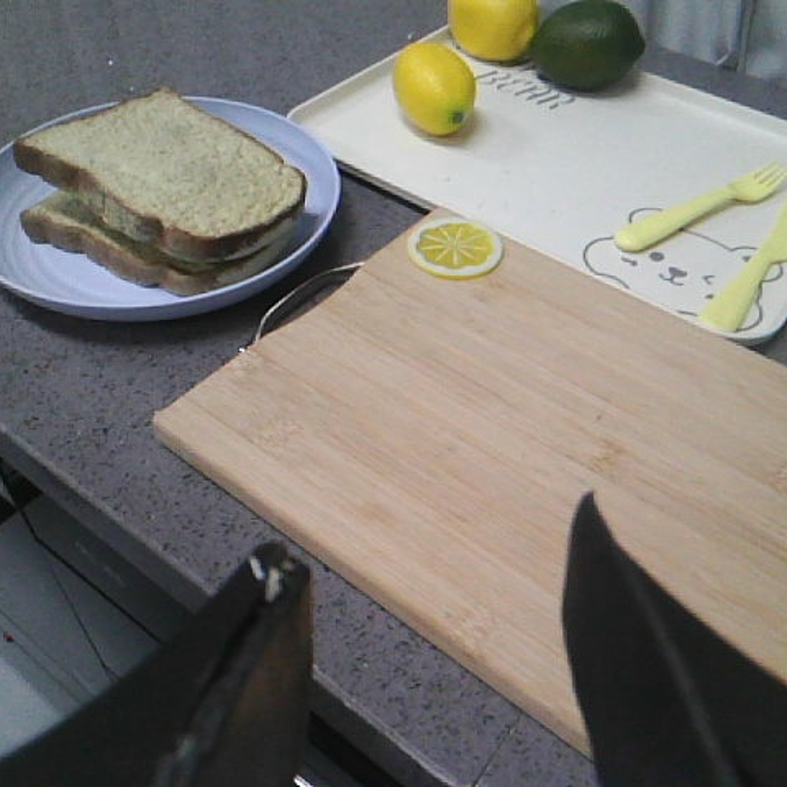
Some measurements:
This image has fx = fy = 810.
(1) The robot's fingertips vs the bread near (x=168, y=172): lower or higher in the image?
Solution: lower
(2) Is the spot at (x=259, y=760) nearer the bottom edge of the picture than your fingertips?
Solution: yes
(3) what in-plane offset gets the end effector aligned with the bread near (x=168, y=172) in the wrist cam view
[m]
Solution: 0.148 to the left, 0.016 up
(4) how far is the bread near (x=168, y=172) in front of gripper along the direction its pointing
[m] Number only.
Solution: 0.377
